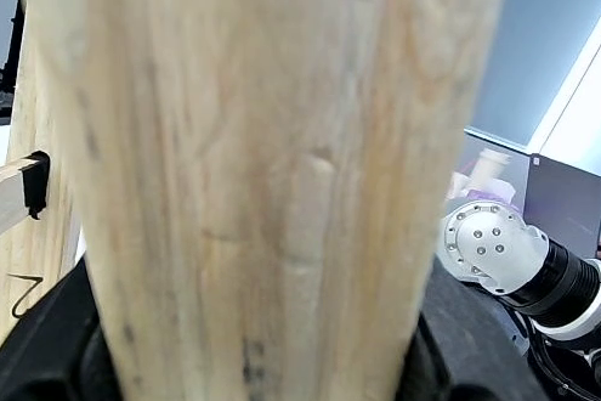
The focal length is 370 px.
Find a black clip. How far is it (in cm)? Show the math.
Location: (35, 185)
Opposite edges: (34, 152), (34, 219)
Span in the image = 219 − 152 = 67 px
Actual span ≈ 3.4 cm
Depth = focal length × actual span ÷ span in the image = 370 × 3.4 ÷ 67 = 18.8 cm
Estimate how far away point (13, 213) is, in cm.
17.4
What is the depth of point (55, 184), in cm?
19.1
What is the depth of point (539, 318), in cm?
28.0
